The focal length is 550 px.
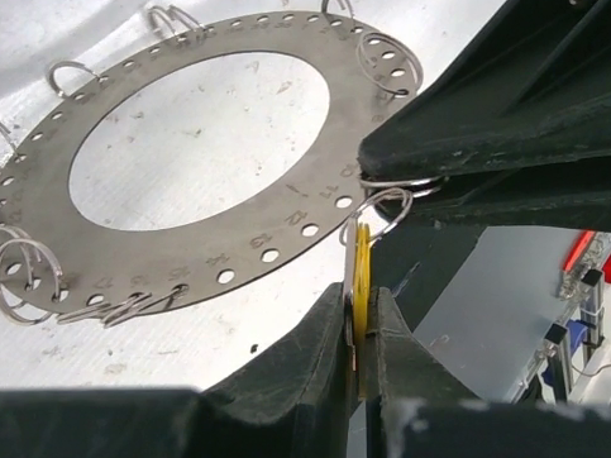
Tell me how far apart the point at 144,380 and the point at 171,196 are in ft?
0.353

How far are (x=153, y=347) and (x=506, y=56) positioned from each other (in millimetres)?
248

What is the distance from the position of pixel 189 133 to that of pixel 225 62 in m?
0.039

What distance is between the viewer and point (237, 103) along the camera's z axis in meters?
0.289

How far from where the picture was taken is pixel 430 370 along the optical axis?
84 millimetres

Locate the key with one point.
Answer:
[362,268]

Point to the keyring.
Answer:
(163, 254)

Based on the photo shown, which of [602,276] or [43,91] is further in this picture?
[602,276]

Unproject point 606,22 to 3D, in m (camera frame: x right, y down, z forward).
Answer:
(0.069, -0.048, 0.117)

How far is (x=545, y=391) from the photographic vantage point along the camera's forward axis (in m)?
1.023

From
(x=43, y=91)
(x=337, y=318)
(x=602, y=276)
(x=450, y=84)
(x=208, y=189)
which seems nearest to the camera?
(x=337, y=318)

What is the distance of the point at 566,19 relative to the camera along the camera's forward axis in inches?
5.24

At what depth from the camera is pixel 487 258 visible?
56.6 cm

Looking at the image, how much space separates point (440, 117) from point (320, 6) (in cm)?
19.8

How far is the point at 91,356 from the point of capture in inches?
11.36

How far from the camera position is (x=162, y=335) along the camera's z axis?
1.029 feet

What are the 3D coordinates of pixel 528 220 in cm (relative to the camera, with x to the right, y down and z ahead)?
(5.6, -0.2, 13.0)

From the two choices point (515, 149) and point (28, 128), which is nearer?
point (515, 149)

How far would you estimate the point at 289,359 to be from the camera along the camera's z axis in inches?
3.63
